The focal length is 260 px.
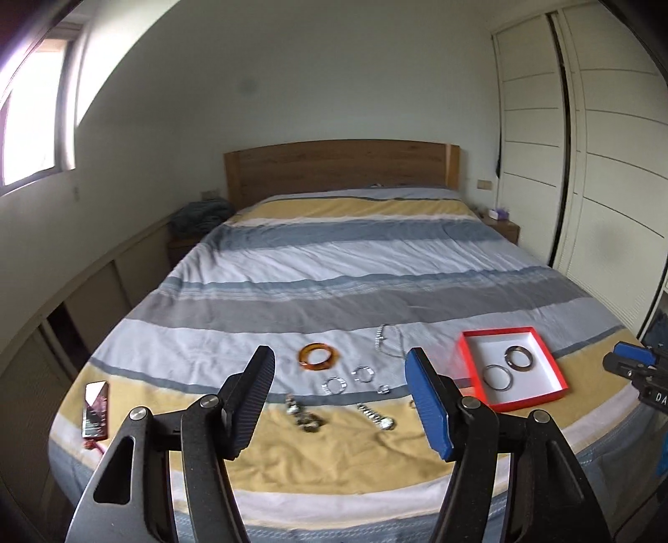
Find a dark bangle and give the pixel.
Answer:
(519, 358)

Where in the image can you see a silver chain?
(388,341)

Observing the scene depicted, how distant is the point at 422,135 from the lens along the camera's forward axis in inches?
68.28

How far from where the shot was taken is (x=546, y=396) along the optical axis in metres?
0.33

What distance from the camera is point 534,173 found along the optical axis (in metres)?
1.43

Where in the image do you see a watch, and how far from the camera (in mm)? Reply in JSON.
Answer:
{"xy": [378, 418], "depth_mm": 393}

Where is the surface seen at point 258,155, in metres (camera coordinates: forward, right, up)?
(1.705, -0.612, 0.977)

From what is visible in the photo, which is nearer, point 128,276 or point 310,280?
point 310,280

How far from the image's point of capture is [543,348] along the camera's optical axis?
1.438 ft

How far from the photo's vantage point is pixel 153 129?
1236mm

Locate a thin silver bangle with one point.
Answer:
(497, 377)

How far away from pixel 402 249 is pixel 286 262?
1.524 feet

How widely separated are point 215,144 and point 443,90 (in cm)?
190.4

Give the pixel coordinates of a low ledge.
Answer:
(105,267)

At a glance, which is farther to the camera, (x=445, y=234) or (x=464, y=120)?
(x=464, y=120)

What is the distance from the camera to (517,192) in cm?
168.3

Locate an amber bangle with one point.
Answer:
(318,356)

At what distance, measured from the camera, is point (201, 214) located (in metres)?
1.67

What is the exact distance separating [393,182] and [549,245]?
130.8 cm

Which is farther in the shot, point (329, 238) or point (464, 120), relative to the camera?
point (464, 120)

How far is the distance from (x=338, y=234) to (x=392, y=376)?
2.787ft

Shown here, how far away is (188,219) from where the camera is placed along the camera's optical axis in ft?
5.38

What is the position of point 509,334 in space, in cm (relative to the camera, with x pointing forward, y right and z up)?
(51.4, 41.0, -12.1)
